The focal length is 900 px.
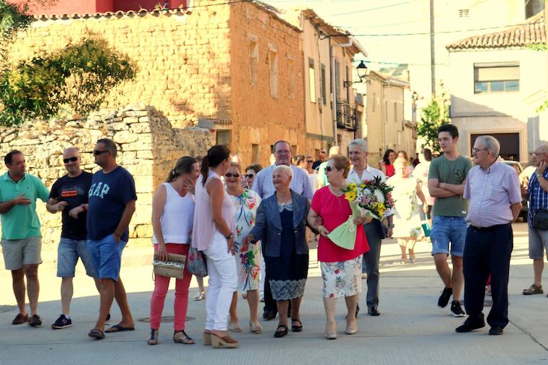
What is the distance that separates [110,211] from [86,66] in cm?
1408

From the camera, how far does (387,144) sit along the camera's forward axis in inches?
2213

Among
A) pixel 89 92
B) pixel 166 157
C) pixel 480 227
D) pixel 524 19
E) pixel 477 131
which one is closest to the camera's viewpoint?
pixel 480 227

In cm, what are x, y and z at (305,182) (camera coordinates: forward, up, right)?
(1060, 0, 37)

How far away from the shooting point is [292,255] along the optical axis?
8.47 m

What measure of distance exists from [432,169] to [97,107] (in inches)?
581

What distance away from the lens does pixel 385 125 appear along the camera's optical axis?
5541cm

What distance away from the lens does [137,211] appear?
57.2 ft

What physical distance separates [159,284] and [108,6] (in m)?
21.7

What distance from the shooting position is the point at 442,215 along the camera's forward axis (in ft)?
30.8

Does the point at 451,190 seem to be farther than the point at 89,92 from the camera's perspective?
No

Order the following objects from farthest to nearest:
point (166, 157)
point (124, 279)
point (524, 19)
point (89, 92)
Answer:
point (524, 19)
point (89, 92)
point (166, 157)
point (124, 279)

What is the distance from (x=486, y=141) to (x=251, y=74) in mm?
18122

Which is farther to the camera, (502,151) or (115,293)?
(502,151)

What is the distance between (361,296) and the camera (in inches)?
438

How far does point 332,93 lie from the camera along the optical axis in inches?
1478

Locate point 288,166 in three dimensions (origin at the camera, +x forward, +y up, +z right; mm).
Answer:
(8730, 151, 140)

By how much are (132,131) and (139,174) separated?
0.85 meters

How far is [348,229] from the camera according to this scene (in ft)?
27.3

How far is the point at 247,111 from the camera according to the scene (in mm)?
25174

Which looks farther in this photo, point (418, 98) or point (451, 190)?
point (418, 98)

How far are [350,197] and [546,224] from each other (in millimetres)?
3898

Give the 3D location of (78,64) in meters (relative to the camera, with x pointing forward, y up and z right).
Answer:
(21.90, 2.88, -4.76)
